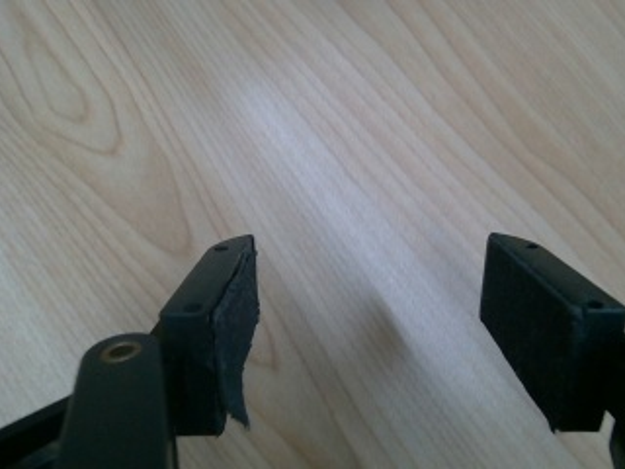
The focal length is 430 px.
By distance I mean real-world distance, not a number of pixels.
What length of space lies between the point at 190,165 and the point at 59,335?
5.7 cm

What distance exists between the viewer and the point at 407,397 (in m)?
0.120

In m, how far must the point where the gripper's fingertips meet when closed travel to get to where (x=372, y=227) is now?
0.024

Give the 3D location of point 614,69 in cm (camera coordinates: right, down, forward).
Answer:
(13.4, -7.3, 18.0)

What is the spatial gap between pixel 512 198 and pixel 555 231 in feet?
0.064

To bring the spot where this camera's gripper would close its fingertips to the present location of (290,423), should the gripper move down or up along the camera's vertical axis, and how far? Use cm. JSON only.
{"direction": "down", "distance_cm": 4.4}

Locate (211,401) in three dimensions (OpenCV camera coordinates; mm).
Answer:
(-16, 27, 70)

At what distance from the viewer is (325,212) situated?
0.435 feet

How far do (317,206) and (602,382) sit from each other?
8.7 cm

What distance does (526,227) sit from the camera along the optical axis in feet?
0.477

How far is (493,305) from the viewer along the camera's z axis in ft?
0.302

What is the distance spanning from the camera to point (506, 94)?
0.162 m

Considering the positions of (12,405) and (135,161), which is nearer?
(12,405)

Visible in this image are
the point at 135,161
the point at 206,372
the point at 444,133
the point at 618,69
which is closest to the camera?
the point at 206,372

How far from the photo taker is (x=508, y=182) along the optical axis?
0.491 feet

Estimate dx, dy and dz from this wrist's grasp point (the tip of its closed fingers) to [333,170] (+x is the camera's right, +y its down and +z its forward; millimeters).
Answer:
(-8, -27, 26)

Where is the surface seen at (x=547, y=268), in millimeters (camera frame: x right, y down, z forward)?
(44, 6, 77)

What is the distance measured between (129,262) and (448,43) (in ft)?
0.460

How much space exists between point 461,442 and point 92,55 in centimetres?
16.0

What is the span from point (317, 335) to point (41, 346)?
0.228ft

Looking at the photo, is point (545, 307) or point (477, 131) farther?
point (477, 131)

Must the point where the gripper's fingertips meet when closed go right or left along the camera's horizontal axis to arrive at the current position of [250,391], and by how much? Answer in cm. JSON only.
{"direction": "left", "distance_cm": 3.1}

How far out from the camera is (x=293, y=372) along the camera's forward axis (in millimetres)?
117

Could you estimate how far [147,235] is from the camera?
12.1 centimetres

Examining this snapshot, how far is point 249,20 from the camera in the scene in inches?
5.87

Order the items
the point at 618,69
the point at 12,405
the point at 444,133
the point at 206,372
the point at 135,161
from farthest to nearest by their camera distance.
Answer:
the point at 618,69 → the point at 444,133 → the point at 135,161 → the point at 12,405 → the point at 206,372

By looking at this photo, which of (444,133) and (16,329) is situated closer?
(16,329)
